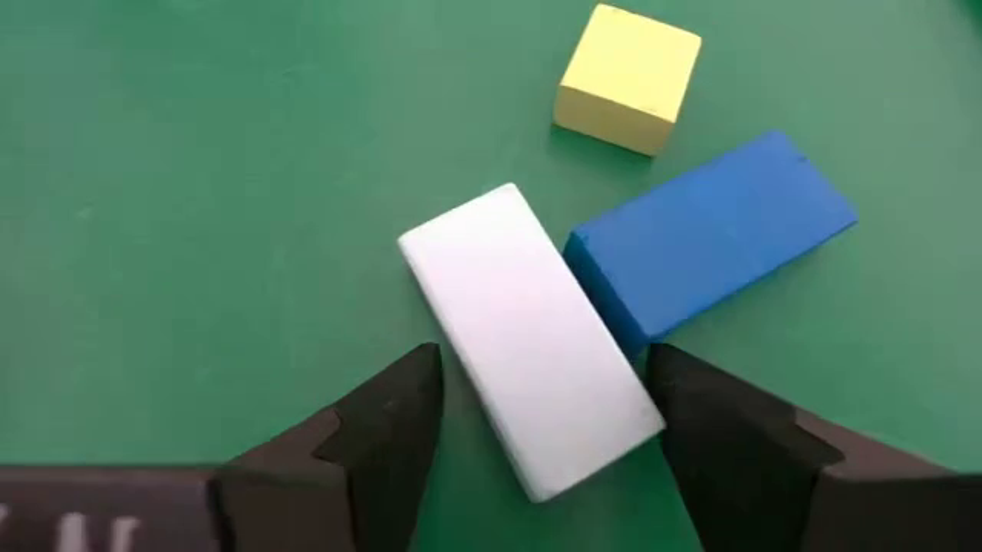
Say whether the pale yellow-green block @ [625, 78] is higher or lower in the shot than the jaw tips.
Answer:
The pale yellow-green block @ [625, 78] is higher in the shot.
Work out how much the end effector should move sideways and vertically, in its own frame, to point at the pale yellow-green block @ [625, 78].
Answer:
To center the pale yellow-green block @ [625, 78] on the tool axis, the gripper moves 1.9 centimeters right and 5.9 centimeters up.
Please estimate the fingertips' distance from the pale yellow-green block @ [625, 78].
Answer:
I estimate 6.7 centimeters.
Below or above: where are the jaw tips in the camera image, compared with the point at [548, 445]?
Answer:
The jaw tips appear above the point at [548, 445] in the camera image.
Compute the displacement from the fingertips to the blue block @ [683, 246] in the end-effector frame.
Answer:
It needs 2.7 centimeters right, 2.8 centimeters up and 0.2 centimeters back.
